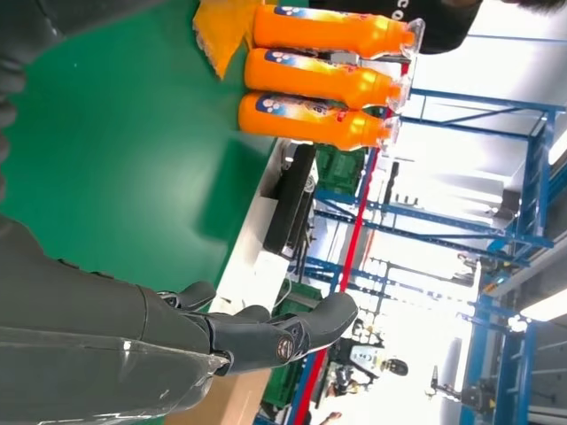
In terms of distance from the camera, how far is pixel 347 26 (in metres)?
0.65

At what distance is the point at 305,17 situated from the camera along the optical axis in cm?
65.9

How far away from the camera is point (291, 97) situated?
69.3 centimetres

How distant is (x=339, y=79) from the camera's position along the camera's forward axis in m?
0.65

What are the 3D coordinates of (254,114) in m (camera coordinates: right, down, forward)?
(-0.054, -0.179, 0.697)

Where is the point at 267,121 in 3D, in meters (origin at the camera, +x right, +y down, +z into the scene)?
(-0.029, -0.164, 0.693)

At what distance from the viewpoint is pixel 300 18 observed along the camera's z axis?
66.0 centimetres

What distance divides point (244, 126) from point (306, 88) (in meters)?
0.13

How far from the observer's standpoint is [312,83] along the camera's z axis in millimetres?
664

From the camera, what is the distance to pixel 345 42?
657mm

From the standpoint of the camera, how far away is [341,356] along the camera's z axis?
3.62 meters

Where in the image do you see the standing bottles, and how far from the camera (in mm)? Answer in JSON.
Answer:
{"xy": [322, 74], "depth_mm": 655}
